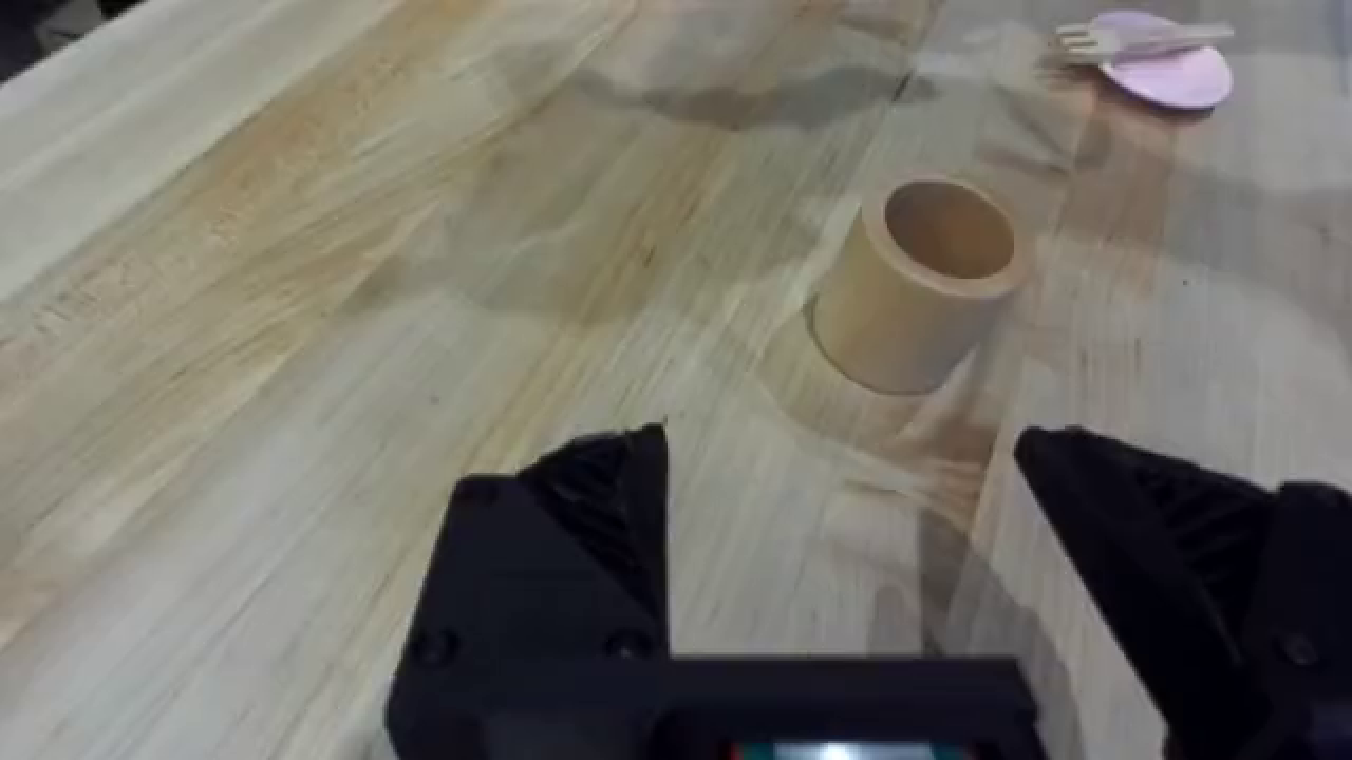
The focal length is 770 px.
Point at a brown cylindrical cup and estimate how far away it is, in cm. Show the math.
Location: (890, 345)
Endpoints: (847, 375), (979, 192)
Span in the image = √((979 − 847)² + (375 − 192)²) = 226 px
Actual span ≈ 7.7 cm
Distance = focal length × actual span ÷ span in the image = 770 × 7.7 ÷ 226 = 26.2 cm
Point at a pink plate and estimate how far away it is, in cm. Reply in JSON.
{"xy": [1179, 81], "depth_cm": 41.1}
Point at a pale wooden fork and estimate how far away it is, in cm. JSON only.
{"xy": [1091, 43], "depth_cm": 39.8}
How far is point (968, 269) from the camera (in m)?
0.276
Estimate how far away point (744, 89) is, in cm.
36.8
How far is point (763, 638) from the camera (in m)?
0.231
